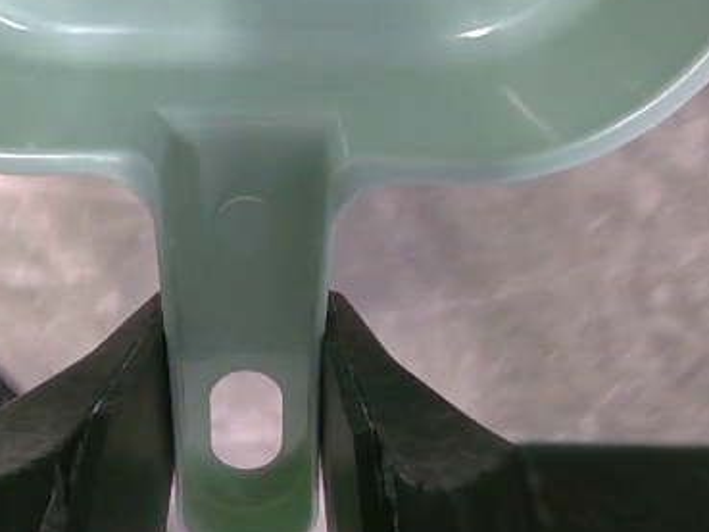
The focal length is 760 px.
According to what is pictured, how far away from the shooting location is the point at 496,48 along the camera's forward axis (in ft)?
0.418

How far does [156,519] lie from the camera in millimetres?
107

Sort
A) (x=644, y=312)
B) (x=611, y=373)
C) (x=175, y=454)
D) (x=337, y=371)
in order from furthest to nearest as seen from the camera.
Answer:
(x=611, y=373) > (x=644, y=312) > (x=175, y=454) > (x=337, y=371)

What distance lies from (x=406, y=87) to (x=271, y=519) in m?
0.077

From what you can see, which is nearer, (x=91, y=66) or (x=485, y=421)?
(x=91, y=66)

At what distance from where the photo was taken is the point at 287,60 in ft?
0.414

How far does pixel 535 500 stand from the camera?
0.113 feet

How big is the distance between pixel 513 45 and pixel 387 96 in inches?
0.93

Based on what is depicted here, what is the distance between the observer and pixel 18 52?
0.121 metres

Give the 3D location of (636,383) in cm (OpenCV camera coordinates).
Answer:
(8.5, 3.5, 24.3)

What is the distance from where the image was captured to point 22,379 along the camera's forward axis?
0.232 metres

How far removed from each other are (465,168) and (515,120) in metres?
0.016

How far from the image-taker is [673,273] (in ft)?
0.666

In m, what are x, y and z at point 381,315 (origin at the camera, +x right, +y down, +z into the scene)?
(0.007, 0.014, 0.213)

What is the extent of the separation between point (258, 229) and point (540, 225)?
0.096 m

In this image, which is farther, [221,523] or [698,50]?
[221,523]

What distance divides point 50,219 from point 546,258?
0.124 meters

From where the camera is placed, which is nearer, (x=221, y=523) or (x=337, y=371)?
(x=337, y=371)

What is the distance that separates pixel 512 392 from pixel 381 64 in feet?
0.475

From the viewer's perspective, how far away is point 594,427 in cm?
26.2

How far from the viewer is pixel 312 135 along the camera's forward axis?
0.351 ft

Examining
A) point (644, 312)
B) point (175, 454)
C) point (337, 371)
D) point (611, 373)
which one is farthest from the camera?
point (611, 373)

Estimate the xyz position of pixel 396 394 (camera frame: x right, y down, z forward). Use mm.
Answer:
(5, 16, 96)
